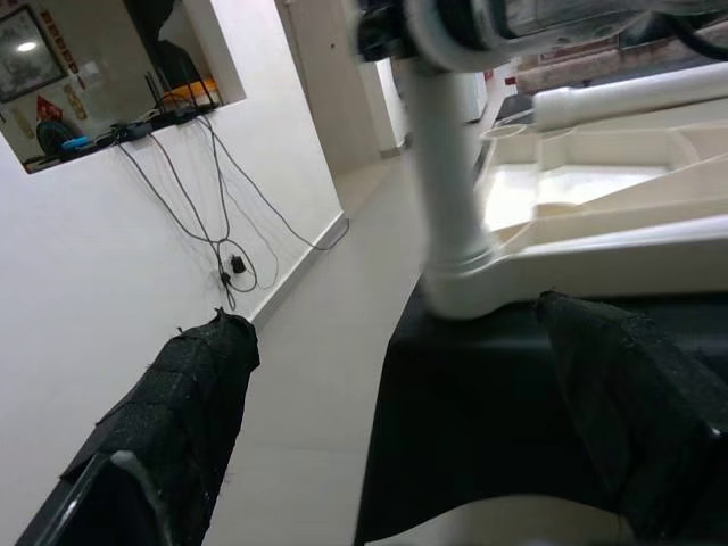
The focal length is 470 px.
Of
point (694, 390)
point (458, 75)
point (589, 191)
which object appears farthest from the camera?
point (589, 191)

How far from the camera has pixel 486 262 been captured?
25.2 centimetres

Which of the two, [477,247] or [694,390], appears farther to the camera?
[477,247]

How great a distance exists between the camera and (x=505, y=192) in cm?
44.2

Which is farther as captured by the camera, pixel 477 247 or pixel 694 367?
pixel 477 247

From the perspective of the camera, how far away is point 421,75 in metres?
0.213

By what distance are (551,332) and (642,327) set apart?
2.8 cm

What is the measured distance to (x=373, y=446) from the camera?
27.1 cm

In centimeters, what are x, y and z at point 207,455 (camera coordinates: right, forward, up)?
(-2.6, 7.5, -3.0)

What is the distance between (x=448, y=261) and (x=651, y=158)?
0.917 feet

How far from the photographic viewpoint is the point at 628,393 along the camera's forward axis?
0.072m

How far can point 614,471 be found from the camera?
7.6 cm

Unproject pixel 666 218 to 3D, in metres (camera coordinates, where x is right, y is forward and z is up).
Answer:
(0.185, 0.283, 0.031)

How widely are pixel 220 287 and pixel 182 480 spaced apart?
1488 millimetres

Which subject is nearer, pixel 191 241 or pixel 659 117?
pixel 659 117

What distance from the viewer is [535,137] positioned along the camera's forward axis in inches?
19.09

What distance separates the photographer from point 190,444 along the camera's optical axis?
70mm

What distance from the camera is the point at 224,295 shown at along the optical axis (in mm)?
1506

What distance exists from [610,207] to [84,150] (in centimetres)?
122.2

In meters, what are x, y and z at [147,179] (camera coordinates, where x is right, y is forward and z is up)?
(-0.603, 1.272, 0.248)

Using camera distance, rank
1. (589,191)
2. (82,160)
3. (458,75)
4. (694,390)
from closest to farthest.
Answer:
(694,390) → (458,75) → (589,191) → (82,160)

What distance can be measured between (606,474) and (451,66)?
174mm

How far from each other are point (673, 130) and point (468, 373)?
0.311m
